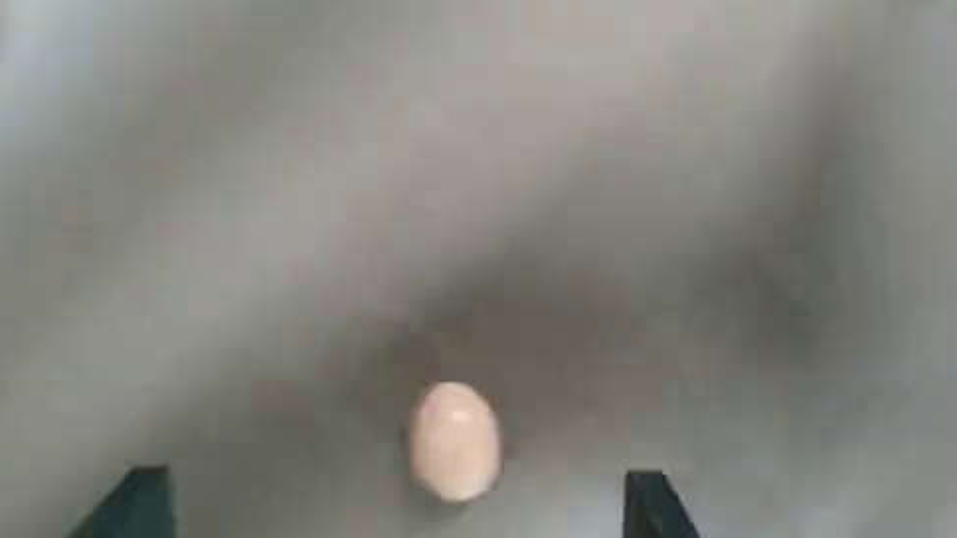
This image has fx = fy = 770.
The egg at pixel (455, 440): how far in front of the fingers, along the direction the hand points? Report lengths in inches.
8.6 inches
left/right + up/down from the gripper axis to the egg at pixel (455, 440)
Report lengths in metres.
Right 0.010 metres, down 0.082 metres
